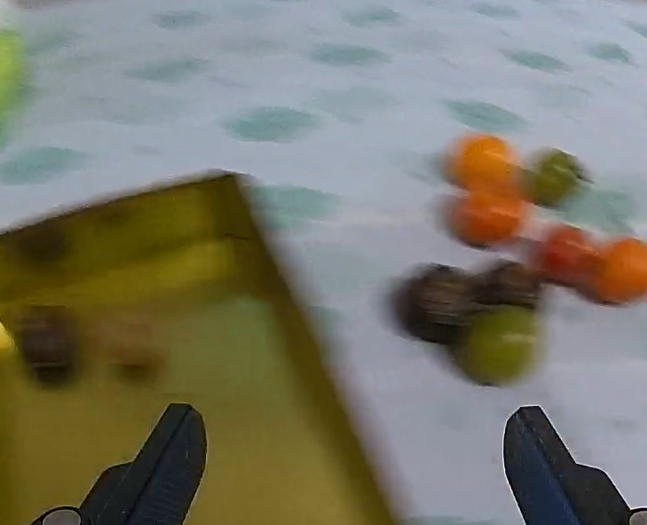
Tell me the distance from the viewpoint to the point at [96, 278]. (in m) It's about 0.284 m away.
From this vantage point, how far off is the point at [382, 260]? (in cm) The depth is 30.0 cm.
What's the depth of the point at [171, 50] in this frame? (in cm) The depth is 47.7 cm.
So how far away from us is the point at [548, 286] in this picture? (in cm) Around 28.7 cm.
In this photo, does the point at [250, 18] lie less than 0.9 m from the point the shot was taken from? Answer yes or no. yes
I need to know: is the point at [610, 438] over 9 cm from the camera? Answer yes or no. yes
